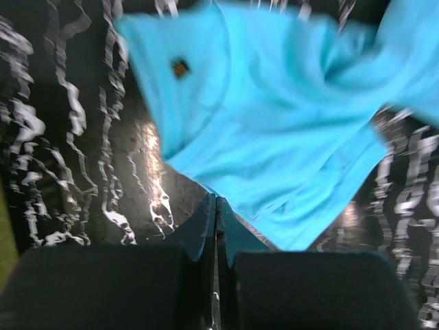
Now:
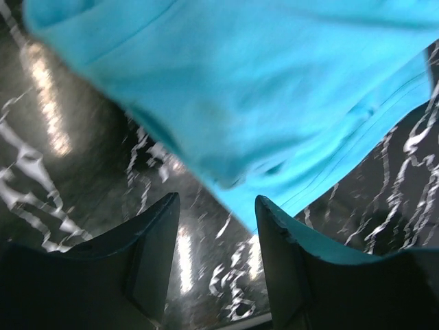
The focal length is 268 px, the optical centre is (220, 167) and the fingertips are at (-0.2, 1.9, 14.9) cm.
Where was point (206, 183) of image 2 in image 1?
[246, 218]
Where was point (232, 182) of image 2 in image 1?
[255, 216]
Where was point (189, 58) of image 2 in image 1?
[222, 160]
